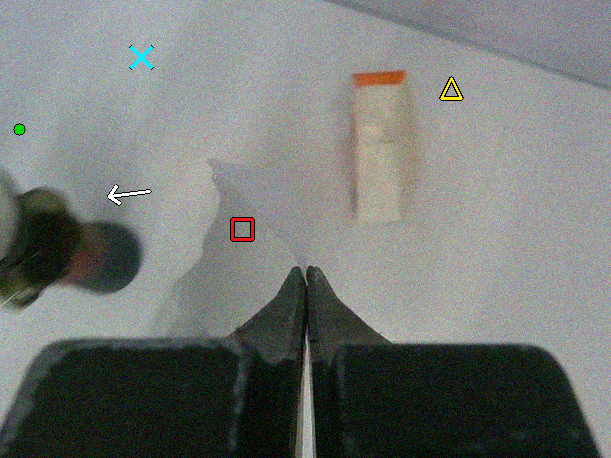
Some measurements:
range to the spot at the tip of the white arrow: 18.9 in
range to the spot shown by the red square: 18.5 in
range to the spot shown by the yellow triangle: 19.3 in
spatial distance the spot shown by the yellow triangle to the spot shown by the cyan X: 16.8 in
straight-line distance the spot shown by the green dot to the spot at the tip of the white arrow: 6.5 in
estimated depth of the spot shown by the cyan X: 20.2 in
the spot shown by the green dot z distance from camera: 19.7 in
